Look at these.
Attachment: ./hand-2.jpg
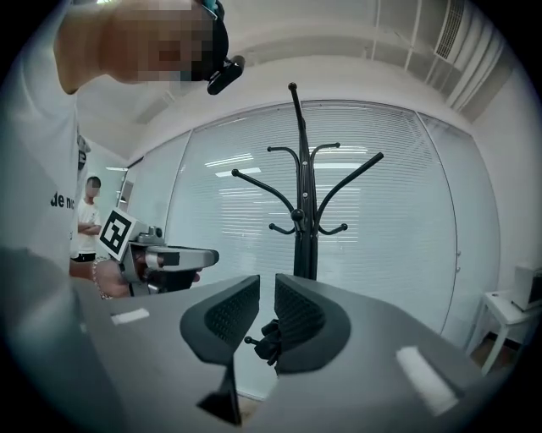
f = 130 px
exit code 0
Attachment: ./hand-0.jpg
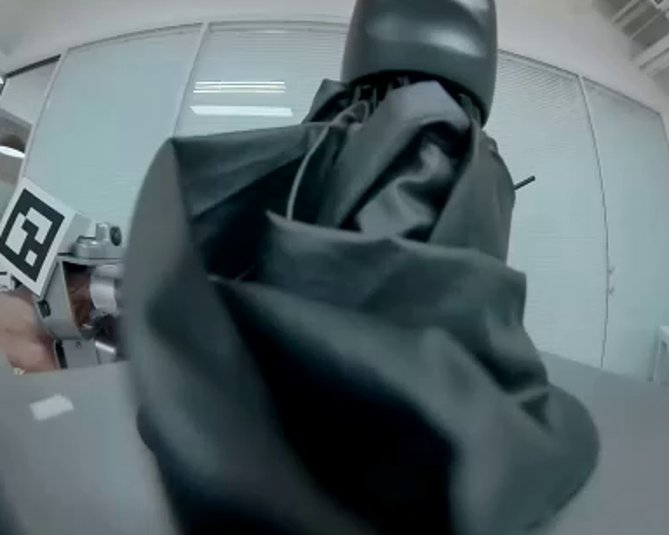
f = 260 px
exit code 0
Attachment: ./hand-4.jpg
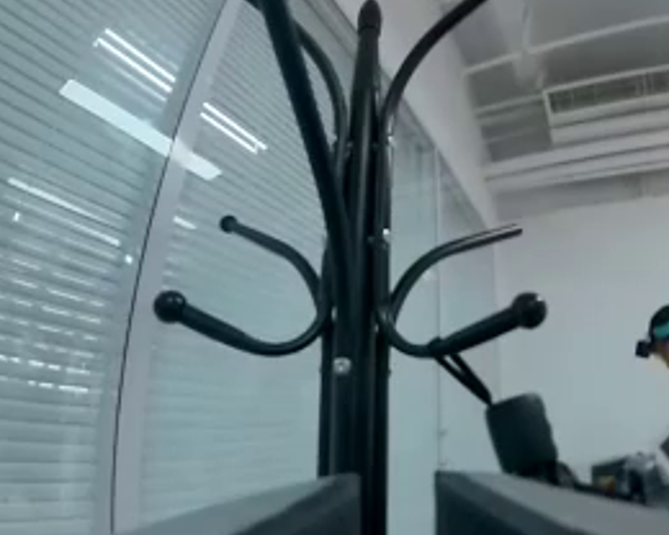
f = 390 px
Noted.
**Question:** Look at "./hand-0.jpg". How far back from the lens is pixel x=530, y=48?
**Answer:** That's 101.4 centimeters.

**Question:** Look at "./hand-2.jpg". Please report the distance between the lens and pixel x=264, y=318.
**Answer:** Maybe 69.5 centimeters.

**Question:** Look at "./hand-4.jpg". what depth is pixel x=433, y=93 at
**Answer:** Around 198.5 centimeters.

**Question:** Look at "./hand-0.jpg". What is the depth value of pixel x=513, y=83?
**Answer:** Depth: 104.7 centimeters.

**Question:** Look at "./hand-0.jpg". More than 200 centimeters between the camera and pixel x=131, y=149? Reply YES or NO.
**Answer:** NO.

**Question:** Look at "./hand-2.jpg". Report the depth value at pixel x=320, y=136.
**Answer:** Maybe 82.3 centimeters.

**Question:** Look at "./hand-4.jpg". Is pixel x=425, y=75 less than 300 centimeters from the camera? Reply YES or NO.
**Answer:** YES.

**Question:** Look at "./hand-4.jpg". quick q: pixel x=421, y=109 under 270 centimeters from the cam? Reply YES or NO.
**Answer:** YES.

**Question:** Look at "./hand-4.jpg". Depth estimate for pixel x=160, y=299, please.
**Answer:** The camera is 26.5 centimeters from pixel x=160, y=299.

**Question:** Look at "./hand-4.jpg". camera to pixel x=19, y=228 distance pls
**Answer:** That's 45.7 centimeters.

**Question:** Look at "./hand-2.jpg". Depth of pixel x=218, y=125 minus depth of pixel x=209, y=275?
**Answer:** It's 28.8 centimeters deeper.

